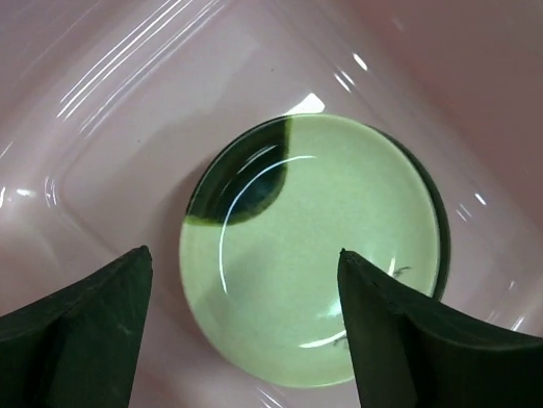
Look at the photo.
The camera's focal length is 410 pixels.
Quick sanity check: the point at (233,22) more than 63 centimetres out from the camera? no
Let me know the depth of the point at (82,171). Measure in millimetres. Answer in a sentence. The point at (82,171) lies at roughly 250 millimetres from the camera.
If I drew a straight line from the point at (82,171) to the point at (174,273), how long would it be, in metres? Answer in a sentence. In the real scene, the point at (82,171) and the point at (174,273) are separated by 0.086 metres, point to point.
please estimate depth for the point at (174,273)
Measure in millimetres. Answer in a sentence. The depth of the point at (174,273) is 262 millimetres.
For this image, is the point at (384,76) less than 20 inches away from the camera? yes
